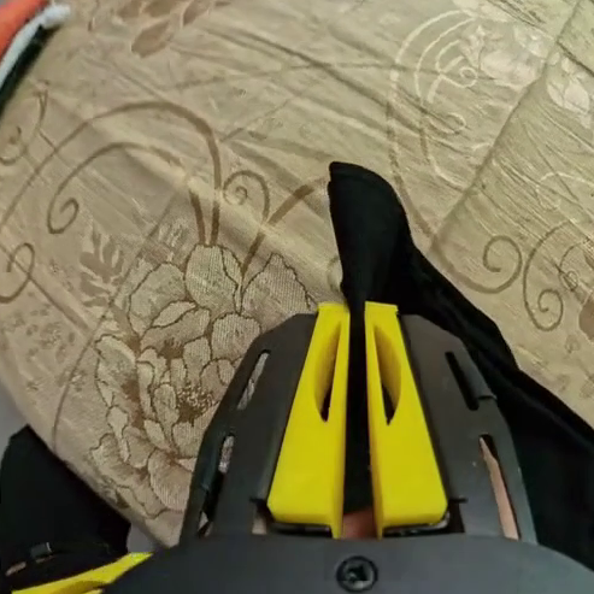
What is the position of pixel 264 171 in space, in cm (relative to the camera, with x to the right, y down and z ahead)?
(-4.8, -16.8, 44.3)

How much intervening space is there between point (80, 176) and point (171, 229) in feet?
0.675

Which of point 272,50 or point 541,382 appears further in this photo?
point 272,50

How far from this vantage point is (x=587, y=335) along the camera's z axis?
0.378 metres

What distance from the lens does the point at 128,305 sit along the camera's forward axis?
1.421 feet

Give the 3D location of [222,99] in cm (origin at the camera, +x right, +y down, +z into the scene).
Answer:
(-12.2, -29.4, 46.3)

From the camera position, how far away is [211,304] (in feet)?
1.399

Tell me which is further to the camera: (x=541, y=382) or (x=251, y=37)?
(x=251, y=37)

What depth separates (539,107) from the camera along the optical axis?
42.2 centimetres

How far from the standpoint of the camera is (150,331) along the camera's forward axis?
426 millimetres

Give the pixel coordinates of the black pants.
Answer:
(507, 419)

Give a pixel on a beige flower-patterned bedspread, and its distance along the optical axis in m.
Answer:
(364, 34), 0.460 m

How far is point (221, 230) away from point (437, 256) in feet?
0.932

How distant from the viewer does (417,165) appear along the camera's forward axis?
1.401 feet

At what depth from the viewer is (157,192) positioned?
452 mm

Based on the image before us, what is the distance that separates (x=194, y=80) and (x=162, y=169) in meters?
0.161

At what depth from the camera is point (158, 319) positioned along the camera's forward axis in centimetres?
42.8

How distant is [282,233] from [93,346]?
0.986ft
